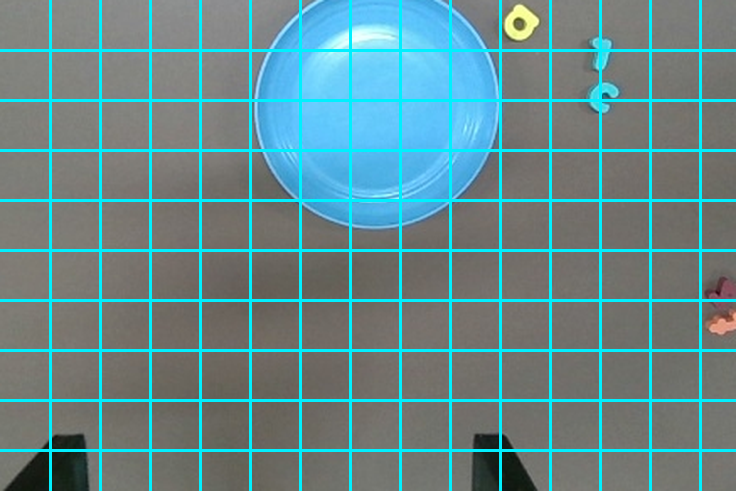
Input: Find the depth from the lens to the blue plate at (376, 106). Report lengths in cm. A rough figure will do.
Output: 54
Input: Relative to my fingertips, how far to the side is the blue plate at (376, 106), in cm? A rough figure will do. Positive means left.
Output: -5
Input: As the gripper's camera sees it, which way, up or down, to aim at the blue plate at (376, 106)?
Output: up
